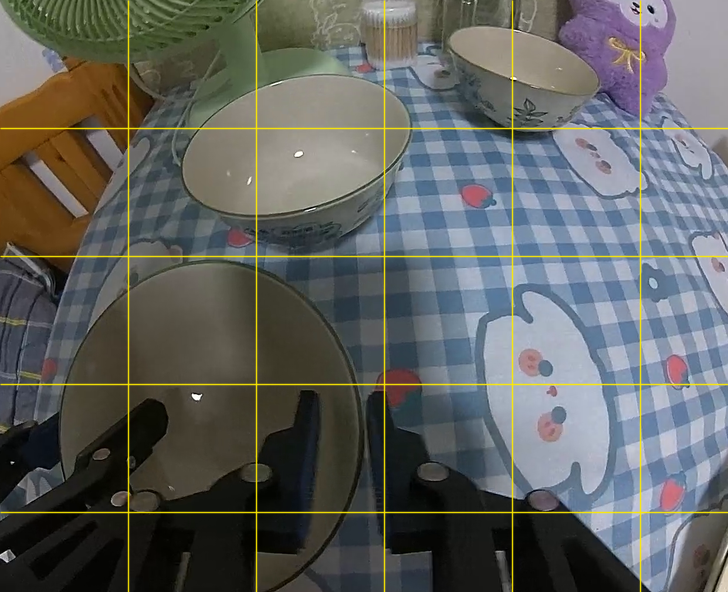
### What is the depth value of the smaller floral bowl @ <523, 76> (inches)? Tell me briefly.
The camera is 10.1 in from the smaller floral bowl @ <523, 76>.

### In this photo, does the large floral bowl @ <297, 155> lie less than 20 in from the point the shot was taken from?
yep

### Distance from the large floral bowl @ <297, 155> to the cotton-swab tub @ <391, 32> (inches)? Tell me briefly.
Roughly 7.6 in in a straight line.

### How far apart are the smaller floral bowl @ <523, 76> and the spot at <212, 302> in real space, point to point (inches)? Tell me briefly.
Just about 12.2 in.

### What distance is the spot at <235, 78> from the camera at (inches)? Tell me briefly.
11.0 in, roughly.

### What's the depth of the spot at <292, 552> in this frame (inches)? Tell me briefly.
Roughly 2.3 in from the viewpoint.

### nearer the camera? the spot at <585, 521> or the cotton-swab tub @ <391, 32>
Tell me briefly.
It's the spot at <585, 521>.

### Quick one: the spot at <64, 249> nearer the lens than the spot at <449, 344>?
nope

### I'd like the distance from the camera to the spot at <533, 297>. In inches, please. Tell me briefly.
That's 7.7 in.

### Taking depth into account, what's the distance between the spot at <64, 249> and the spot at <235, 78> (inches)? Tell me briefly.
That's roughly 24.4 in.

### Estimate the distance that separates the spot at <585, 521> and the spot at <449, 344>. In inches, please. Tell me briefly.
Close to 4.9 in.

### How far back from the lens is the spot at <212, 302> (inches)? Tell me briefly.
I'd estimate 5.5 in.

